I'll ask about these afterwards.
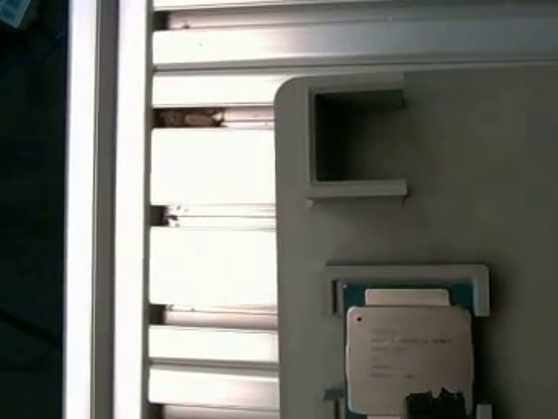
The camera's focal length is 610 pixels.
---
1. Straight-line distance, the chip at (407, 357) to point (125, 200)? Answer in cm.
Around 12.6 cm.
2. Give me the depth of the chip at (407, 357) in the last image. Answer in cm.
Its depth is about 20.4 cm.
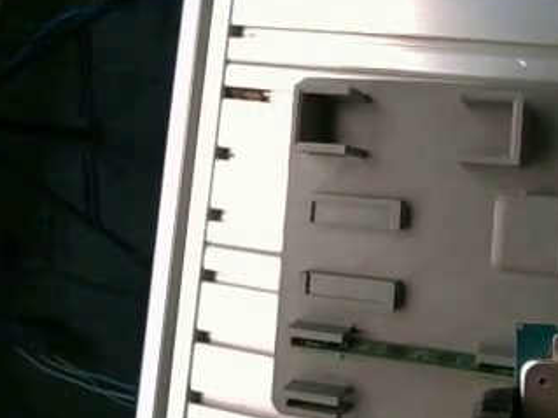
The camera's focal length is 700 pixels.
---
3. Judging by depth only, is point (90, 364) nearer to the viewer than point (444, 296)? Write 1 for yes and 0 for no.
0
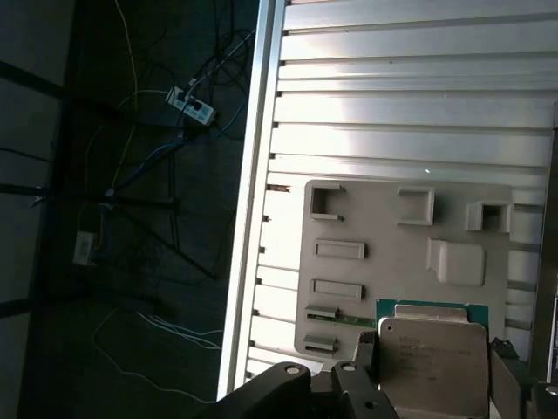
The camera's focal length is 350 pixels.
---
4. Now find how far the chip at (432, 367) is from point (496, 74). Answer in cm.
Approximately 30.8 cm.
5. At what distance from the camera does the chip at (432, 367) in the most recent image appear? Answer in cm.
14.4 cm or so.
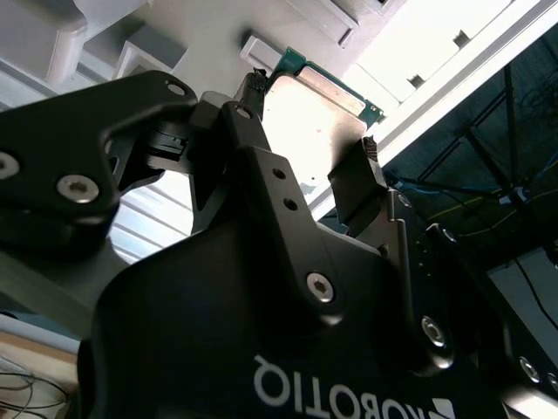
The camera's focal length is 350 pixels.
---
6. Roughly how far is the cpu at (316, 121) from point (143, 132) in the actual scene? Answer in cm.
About 8.2 cm.
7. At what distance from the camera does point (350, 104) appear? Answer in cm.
The depth is 15.8 cm.
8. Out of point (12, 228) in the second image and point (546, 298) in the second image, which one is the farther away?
The farther one is point (12, 228) in the second image.
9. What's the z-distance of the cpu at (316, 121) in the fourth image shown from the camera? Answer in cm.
Maybe 15.6 cm.
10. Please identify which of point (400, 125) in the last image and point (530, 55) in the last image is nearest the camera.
It's point (400, 125) in the last image.
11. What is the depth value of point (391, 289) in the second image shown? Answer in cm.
It's roughly 35.6 cm from the lens.
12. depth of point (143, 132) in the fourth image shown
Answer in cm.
The camera is 10.0 cm from point (143, 132) in the fourth image shown.
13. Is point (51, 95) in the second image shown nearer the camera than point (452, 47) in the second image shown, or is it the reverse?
Point (452, 47) in the second image shown is closer.
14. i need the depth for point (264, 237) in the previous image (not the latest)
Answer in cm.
Approximately 38.7 cm.
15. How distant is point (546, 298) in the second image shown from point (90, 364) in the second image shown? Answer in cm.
They're about 119.6 cm apart.
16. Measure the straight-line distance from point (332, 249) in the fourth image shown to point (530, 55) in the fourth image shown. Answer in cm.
My estimate is 137.6 cm.
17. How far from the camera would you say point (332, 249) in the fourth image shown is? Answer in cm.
About 9.3 cm.
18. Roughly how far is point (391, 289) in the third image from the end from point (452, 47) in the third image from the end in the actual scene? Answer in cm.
Somewhere around 13.0 cm.
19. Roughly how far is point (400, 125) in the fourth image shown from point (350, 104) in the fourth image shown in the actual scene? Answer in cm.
I get 16.2 cm.
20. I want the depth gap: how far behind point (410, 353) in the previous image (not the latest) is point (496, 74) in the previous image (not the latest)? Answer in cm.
Point (496, 74) in the previous image (not the latest) is 18.0 cm farther back.
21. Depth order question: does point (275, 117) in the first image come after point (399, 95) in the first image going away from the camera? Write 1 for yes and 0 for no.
1
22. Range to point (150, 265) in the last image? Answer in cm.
I'd estimate 6.7 cm.
